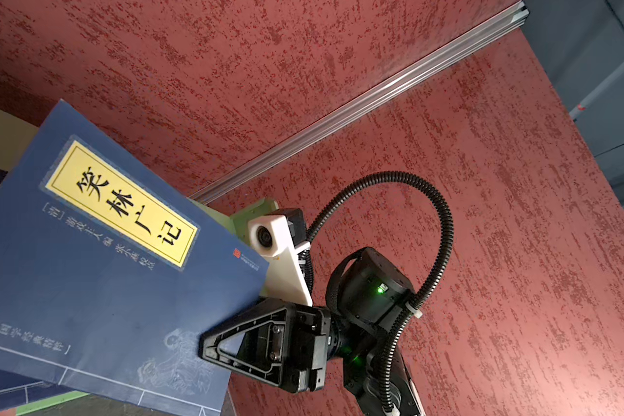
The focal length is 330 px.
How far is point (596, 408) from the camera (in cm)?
64.9
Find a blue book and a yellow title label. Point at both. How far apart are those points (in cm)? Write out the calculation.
Blue book: at (81, 288), depth: about 18.5 cm
Yellow title label: at (84, 181), depth: about 18.8 cm
Offset in the image plane: about 5.7 cm
Depth offset = 18.8 - 18.5 = 0.3 cm
Straight-line distance = sqrt(offset in the image plane^2 + depth offset^2) = sqrt(5.7^2 + 0.3^2) = 5.7 cm
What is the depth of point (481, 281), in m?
0.731
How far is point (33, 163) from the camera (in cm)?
16.9
